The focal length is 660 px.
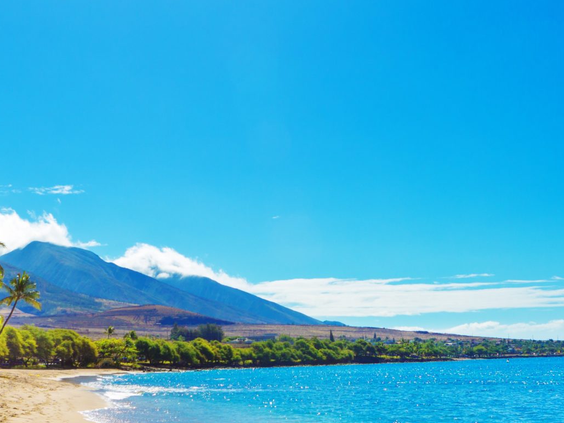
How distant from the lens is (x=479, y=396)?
57.5 m

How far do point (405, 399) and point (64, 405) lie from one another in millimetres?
29390

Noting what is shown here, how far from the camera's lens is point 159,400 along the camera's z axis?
4502 centimetres

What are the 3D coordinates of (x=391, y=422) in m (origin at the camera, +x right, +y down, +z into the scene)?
(5.41, 10.42, 32.16)

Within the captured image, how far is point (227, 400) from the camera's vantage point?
4833 centimetres

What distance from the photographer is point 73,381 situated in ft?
236

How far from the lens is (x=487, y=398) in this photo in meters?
55.6

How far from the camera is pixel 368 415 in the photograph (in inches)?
1432

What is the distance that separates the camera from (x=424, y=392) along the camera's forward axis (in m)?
66.0

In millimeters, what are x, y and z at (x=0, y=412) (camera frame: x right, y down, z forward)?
(-10476, 7506, 24447)

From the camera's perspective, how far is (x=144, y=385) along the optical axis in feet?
236

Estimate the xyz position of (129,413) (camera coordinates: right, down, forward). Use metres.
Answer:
(-7.72, 10.24, 33.13)

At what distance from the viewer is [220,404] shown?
1709 inches
